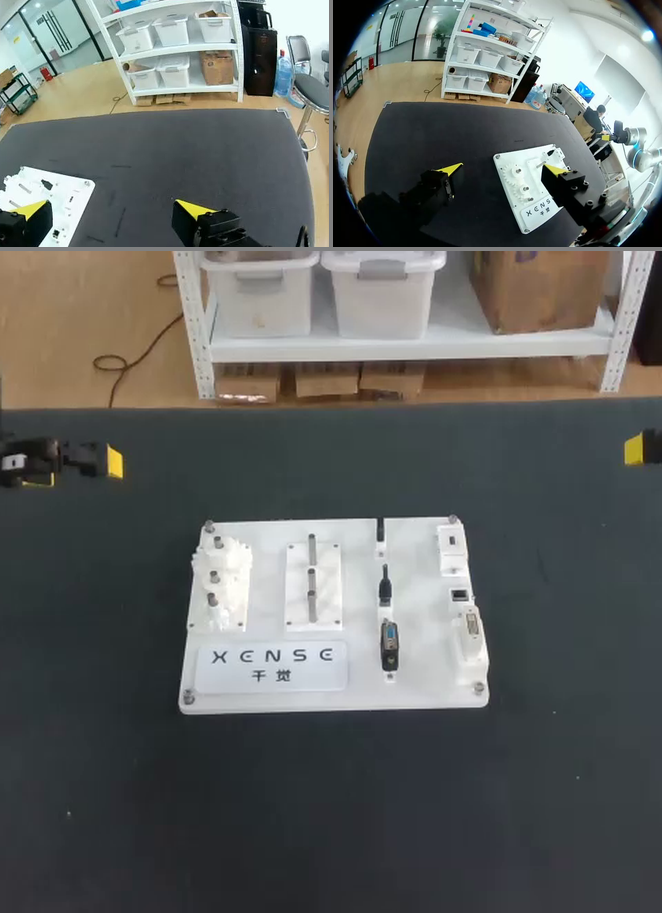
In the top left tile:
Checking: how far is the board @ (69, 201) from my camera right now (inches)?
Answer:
Looks like 10.3 in.
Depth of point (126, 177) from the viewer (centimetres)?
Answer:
Close to 32.3 cm.
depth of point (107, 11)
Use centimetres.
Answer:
Point (107, 11) sits about 216.4 cm away.
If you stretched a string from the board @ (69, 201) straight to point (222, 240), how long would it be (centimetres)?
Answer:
It's about 30.1 cm.
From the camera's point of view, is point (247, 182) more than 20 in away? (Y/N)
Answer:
N
